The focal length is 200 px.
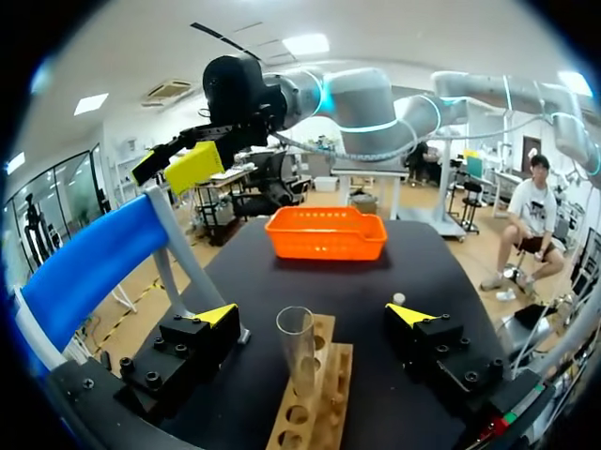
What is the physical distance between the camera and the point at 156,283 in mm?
1534

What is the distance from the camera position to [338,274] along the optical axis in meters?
0.447

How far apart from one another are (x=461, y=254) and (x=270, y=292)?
6.782 ft

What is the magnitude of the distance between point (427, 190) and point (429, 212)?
5.827ft

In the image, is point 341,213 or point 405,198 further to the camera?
point 405,198

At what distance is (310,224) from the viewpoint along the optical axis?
60.1cm

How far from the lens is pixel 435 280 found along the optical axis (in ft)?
1.277

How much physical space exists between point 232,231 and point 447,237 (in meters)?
2.642

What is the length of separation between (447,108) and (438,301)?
1.510ft

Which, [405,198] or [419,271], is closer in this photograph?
[419,271]

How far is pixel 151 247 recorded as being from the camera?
177 mm

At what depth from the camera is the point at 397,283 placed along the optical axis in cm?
39.9

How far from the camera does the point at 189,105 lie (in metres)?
3.745

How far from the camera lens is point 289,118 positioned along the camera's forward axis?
244mm

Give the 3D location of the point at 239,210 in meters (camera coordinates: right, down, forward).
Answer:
(-0.644, -0.221, 1.741)

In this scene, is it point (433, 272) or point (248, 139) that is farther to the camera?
point (433, 272)

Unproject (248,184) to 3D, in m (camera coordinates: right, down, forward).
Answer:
(-0.968, -0.789, 2.952)
